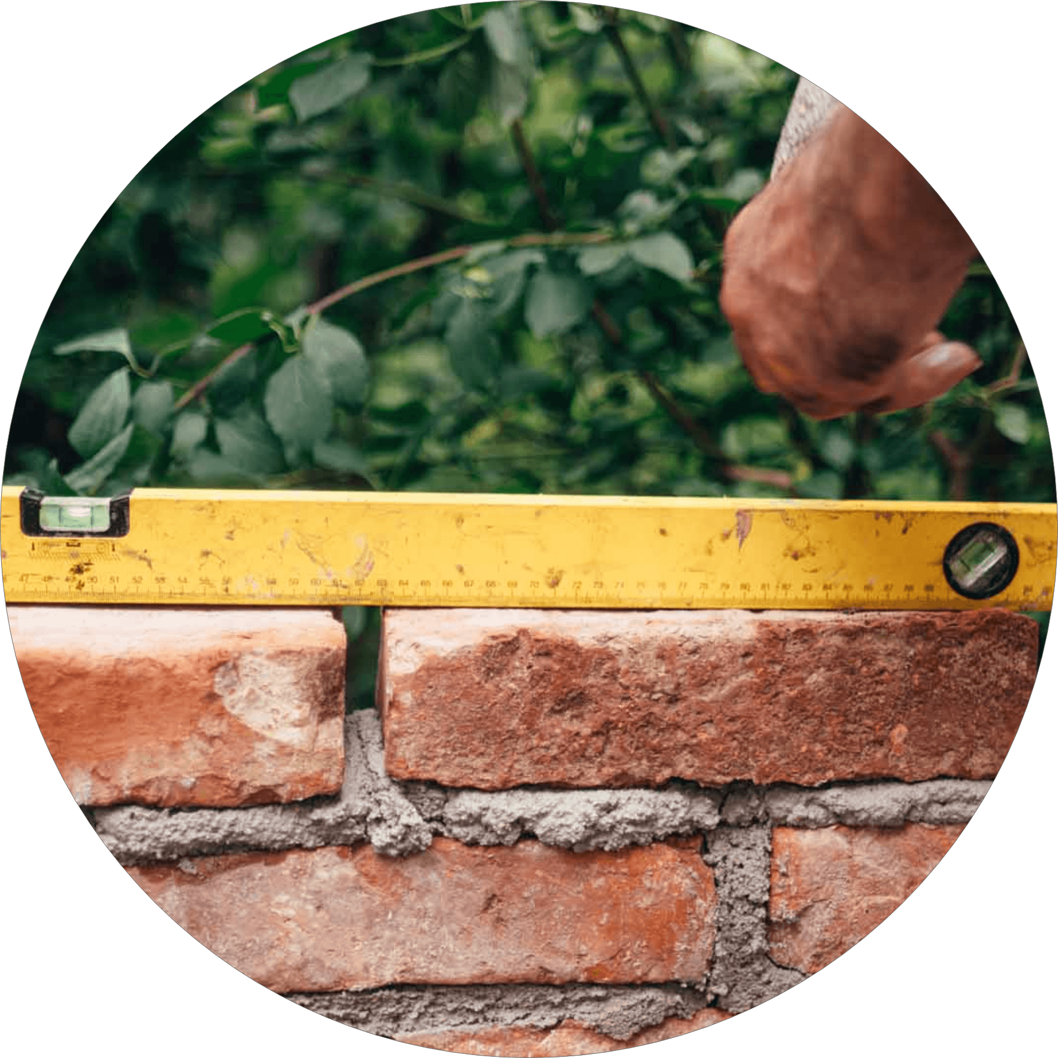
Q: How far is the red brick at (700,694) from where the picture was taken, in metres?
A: 0.641 metres
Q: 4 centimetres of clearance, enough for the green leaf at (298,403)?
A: yes
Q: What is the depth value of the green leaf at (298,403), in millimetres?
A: 659 millimetres
